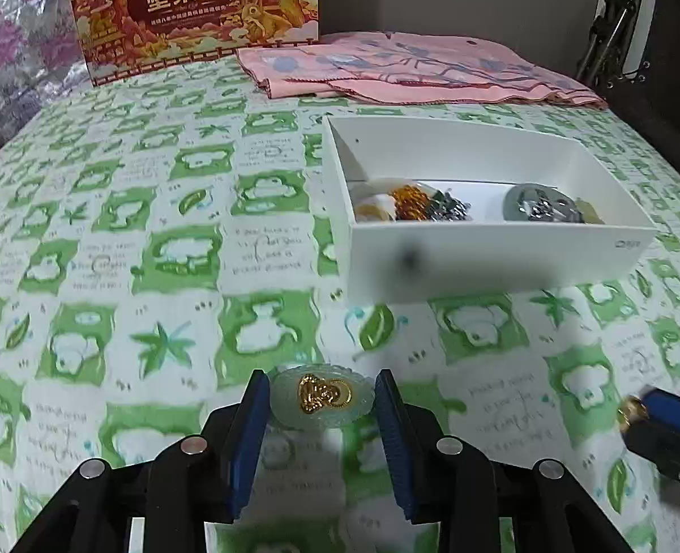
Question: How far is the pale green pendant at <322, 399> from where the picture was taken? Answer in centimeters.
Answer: 12.1

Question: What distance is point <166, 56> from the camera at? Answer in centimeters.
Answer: 41.8

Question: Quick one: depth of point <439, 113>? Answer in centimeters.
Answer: 28.7

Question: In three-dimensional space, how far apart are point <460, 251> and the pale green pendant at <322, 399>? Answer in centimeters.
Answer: 7.7

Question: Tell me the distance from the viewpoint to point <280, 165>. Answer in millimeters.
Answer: 217

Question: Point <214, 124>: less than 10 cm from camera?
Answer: No

